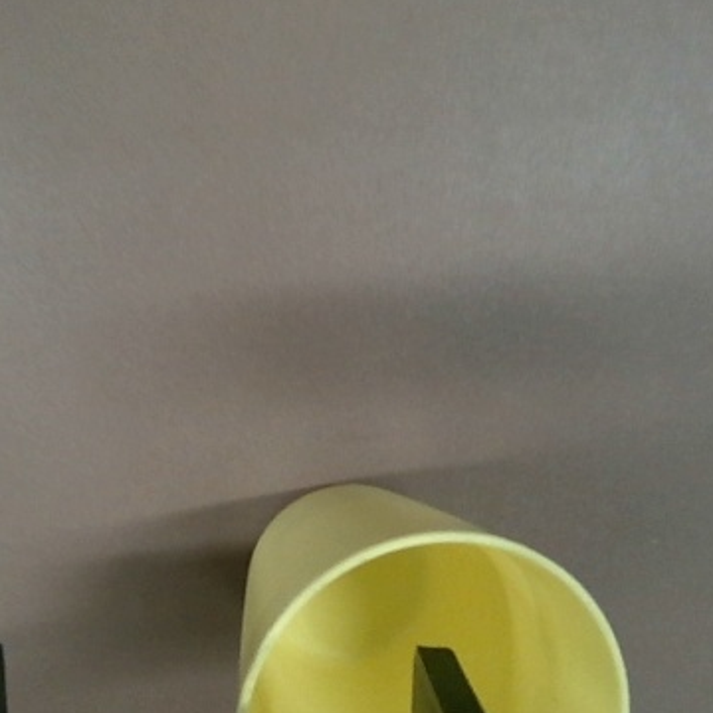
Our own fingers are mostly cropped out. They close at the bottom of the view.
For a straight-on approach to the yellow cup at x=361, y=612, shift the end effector 0.040 metres to the right and 0.001 metres up.
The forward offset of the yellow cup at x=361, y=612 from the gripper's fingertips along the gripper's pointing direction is 0.051 metres.
